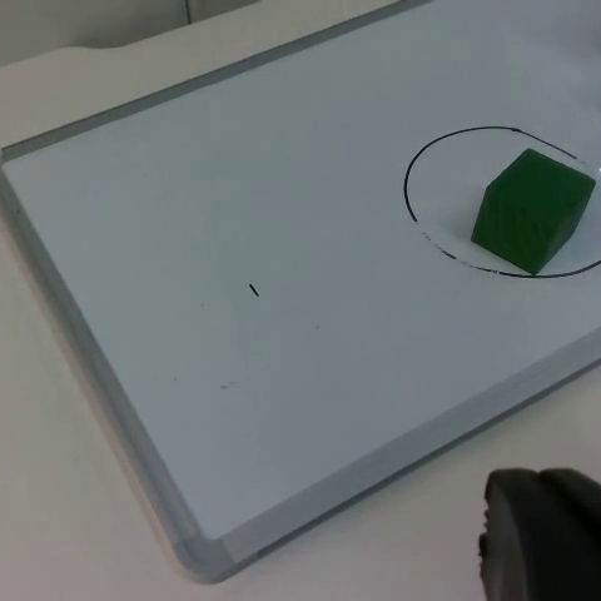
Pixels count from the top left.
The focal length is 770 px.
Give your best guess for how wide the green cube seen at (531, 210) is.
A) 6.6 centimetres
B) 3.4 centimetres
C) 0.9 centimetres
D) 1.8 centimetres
A
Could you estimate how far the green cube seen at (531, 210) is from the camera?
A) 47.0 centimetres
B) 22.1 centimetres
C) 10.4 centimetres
A
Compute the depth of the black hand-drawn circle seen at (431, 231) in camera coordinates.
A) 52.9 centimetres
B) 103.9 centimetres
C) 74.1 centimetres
A
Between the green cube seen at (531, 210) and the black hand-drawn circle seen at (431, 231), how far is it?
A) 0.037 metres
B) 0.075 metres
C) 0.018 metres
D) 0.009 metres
B
